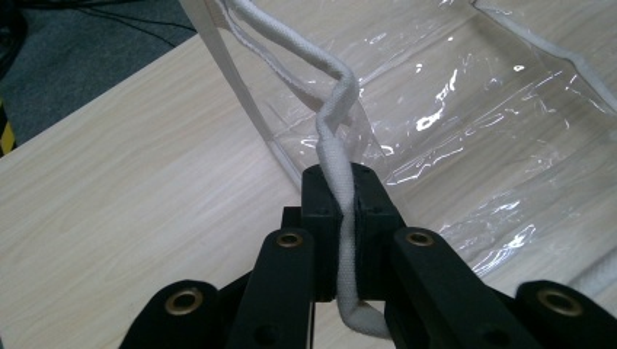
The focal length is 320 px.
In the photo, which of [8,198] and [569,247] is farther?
[8,198]

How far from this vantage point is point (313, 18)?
13.48 inches

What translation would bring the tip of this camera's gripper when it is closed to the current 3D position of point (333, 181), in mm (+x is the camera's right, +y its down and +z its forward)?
(-2, -6, -19)

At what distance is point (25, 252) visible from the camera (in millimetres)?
300

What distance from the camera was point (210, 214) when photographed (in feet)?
0.96

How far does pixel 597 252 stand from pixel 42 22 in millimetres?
1714

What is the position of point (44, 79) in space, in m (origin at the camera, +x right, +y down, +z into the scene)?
(-0.959, -0.347, 1.138)

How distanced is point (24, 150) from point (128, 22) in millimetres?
1074

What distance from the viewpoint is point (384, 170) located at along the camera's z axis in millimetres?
285

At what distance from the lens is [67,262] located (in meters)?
0.29

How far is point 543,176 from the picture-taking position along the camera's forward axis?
0.27m

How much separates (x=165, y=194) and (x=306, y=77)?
0.18m

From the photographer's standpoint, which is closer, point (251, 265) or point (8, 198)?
point (251, 265)

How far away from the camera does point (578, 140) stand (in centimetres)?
27.5

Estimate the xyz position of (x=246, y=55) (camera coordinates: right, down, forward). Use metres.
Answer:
(-0.066, -0.127, 0.336)

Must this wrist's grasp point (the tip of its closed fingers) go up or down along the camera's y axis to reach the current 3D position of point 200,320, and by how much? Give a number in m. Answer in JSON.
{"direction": "down", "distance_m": 0.018}

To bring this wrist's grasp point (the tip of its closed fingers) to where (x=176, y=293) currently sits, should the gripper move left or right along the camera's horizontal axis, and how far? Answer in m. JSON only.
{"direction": "left", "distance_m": 0.035}

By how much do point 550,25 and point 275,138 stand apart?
0.962 ft

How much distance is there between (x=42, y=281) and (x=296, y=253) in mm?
339

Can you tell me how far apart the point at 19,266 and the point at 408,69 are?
16.46 inches

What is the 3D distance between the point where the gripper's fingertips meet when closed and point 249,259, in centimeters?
18.7

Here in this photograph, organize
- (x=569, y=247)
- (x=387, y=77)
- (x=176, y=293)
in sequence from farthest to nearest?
(x=387, y=77), (x=569, y=247), (x=176, y=293)

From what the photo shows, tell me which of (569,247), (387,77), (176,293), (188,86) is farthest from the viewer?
(188,86)

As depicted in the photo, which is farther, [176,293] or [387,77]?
[387,77]

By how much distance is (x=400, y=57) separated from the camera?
1.038 feet

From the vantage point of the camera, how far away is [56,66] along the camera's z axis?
1150 mm

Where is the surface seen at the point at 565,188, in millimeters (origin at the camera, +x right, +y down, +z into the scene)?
(218, 11, 265)
